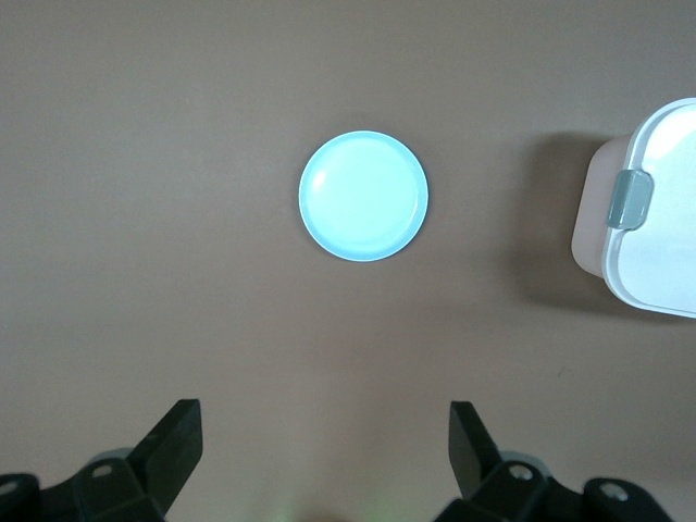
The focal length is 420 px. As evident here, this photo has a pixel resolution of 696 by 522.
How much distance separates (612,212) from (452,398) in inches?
14.20

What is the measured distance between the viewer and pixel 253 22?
59.1 centimetres

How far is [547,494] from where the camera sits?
0.326 feet

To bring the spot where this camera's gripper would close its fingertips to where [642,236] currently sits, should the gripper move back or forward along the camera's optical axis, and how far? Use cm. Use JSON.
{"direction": "forward", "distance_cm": 30.5}

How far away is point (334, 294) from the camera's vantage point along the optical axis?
0.648m

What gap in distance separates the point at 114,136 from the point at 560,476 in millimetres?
880

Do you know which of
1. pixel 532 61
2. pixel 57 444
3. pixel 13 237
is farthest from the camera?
pixel 57 444

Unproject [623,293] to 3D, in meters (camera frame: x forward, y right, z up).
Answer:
(0.484, 0.315, -0.032)

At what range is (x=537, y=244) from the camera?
62.9cm

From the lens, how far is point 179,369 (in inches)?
26.44

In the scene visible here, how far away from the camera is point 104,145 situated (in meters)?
0.621

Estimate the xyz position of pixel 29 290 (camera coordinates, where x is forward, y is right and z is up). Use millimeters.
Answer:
(657, -506, -40)

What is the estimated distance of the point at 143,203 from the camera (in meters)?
0.633

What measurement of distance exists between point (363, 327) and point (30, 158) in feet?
1.846

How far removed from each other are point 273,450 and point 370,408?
17.6 centimetres

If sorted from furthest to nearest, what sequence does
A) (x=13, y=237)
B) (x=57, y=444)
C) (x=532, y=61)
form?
1. (x=57, y=444)
2. (x=13, y=237)
3. (x=532, y=61)

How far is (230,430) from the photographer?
0.686 m

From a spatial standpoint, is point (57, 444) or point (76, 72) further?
point (57, 444)

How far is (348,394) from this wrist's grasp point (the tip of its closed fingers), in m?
0.527

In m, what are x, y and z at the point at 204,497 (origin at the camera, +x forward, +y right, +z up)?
(0.705, -0.247, -0.391)

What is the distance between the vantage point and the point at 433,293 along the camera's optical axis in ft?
2.113

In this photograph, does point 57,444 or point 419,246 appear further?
point 57,444

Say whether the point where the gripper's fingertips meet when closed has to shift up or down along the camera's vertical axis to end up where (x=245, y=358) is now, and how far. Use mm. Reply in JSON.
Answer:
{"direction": "down", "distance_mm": 84}

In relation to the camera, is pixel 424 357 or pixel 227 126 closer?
pixel 227 126

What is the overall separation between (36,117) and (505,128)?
0.687 meters

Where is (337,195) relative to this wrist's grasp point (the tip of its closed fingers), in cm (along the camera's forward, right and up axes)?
(45.0, -1.0, 16.5)

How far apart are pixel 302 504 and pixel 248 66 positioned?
69.6cm
